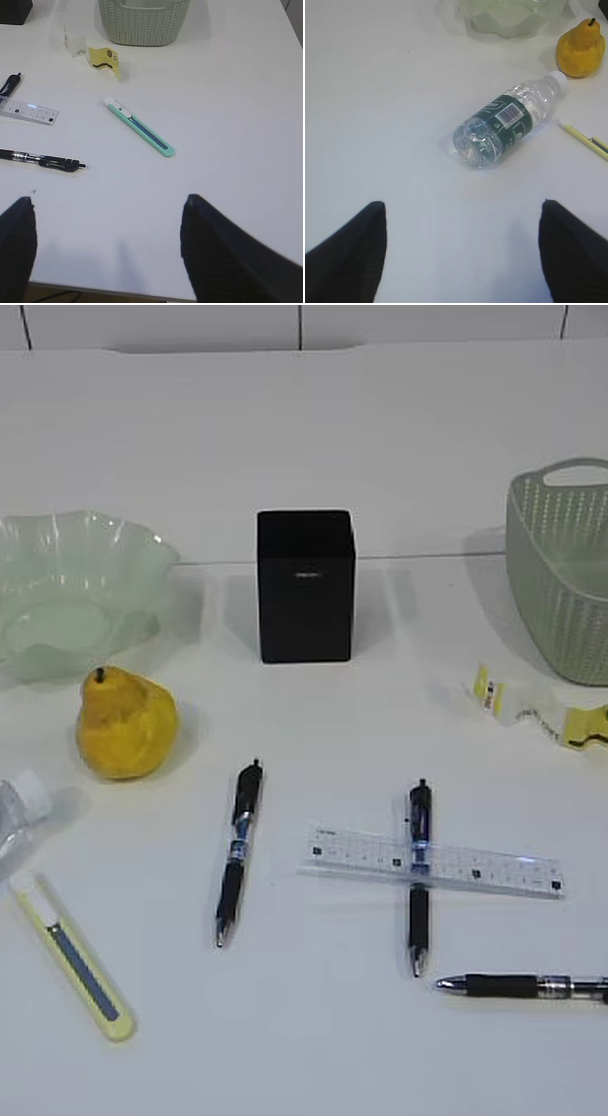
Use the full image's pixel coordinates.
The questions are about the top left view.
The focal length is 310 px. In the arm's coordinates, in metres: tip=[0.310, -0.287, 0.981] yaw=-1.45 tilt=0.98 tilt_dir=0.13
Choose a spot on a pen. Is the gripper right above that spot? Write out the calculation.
Pen: at (30, 158)
Spot straight below the gripper: (107, 281)
Offset right in the image ≈ -0.094 m
Offset up in the image ≈ 0.142 m
Image right, in the arm's axes = (cos(yaw), sin(yaw)) = (cos(-1.45), sin(-1.45)) = (0.121, -0.993)
Image up, in the arm's axes = (-sin(yaw), cos(yaw)) = (0.993, 0.121)
Move = offset right × image right + offset up × image up = -0.094 × (0.121, -0.993) + 0.142 × (0.993, 0.121) = (0.130, 0.111) m
New position = tip + move = (0.310, -0.287) + (0.130, 0.111) = (0.440, -0.176) m
Distance to move = √(0.130² + 0.111²) = 0.171 m
Lined up (within 0.02 m)? 0.171 ≥ 0.02, so no
